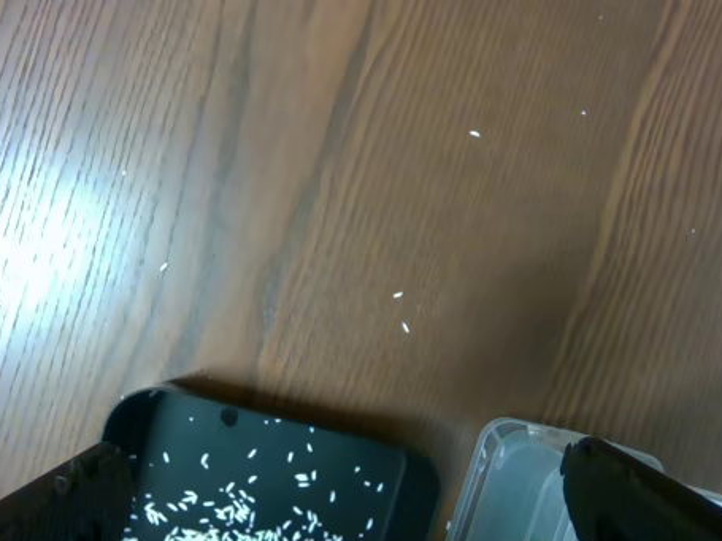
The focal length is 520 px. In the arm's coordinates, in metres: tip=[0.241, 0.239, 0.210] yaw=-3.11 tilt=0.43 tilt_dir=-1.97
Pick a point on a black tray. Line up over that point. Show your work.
Black tray: at (149, 429)
Going straight down, the gripper lands at: (272, 318)
Error right in the picture ≈ -0.072 m
Error up in the picture ≈ -0.064 m
Picture right, in the arm's axes = (cos(yaw), sin(yaw)) = (cos(-3.11), sin(-3.11)) = (-1.000, -0.032)
Picture up, in the arm's axes = (-sin(yaw), cos(yaw)) = (0.032, -1.000)
Move = error right · picture right + error up · picture up = -0.072 · (-1.000, -0.032) + (-0.064) · (0.032, -1.000) = (0.070, 0.066) m
New position = tip + move = (0.241, 0.239) + (0.070, 0.066) = (0.311, 0.305) m
Length of the move = √(0.070² + 0.066²) = 0.096 m
Lined up already (within 0.02 m)? 0.096 ≥ 0.02, so no
